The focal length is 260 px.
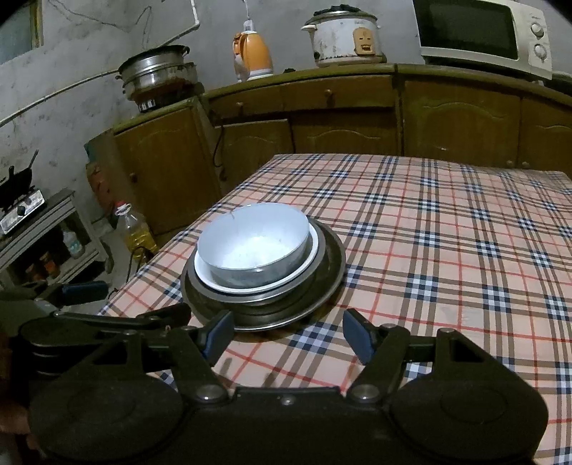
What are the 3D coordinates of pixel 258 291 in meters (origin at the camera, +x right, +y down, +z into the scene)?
(-0.029, 0.040, 0.258)

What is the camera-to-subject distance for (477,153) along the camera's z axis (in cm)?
59.0

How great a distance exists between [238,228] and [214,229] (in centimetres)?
3.4

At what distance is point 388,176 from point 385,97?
30.2 cm

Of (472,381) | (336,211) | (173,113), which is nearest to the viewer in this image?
(472,381)

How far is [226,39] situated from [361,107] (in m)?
1.062

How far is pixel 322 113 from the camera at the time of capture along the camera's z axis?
0.769 metres

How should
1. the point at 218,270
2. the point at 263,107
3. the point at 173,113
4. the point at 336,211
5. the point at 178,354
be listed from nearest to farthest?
the point at 178,354, the point at 218,270, the point at 336,211, the point at 263,107, the point at 173,113

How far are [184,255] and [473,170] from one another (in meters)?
0.616

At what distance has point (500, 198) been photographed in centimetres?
38.1

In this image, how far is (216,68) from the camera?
4.244ft

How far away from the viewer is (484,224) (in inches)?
13.34

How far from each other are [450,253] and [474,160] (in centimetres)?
51.1

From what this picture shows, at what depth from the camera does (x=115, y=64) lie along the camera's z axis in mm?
1390

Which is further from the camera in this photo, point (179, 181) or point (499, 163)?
point (179, 181)

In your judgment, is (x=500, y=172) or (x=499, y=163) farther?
(x=499, y=163)

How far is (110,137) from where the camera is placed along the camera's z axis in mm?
918

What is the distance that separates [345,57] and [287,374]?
3.067ft

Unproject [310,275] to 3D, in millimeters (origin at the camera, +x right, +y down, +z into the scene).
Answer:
(21, 26, 266)

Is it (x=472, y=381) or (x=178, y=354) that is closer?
(x=472, y=381)

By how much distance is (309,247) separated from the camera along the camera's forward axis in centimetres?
28.9

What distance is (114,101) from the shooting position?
154.2 cm

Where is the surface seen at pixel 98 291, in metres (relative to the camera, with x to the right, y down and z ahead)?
(-0.178, 0.039, 0.203)
